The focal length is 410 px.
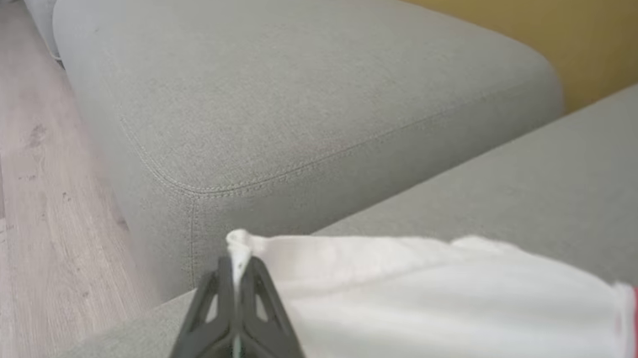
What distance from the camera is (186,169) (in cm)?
39.8

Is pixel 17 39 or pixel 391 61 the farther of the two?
pixel 17 39

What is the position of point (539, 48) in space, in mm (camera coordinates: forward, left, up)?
(689, -312, 186)

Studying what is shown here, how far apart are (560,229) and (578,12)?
1.572 ft

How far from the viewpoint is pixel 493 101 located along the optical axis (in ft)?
1.748

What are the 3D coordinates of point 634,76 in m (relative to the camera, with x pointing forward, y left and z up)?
(0.651, -0.419, 0.134)

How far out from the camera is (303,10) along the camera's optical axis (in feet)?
2.305

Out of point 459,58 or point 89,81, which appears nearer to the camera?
point 459,58

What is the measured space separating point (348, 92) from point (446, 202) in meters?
0.205

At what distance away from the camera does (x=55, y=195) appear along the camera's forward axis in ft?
2.932

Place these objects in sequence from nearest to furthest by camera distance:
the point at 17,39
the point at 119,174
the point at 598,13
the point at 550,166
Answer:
the point at 550,166, the point at 119,174, the point at 598,13, the point at 17,39

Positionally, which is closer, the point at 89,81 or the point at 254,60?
the point at 254,60

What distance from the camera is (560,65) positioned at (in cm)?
67.7

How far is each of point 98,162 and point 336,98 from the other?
798mm

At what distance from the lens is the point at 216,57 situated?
1.813 ft

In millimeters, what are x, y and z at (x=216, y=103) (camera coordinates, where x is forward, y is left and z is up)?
(464, 115, 85)

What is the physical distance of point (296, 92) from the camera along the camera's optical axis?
0.478 meters

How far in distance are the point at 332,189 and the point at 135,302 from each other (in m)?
0.454

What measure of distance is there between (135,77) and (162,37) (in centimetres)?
11.8

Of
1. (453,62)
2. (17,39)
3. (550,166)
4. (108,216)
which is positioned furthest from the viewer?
(17,39)

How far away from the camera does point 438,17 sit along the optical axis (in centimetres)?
70.3

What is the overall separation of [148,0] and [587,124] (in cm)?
75.7

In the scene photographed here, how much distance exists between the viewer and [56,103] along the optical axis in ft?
4.224
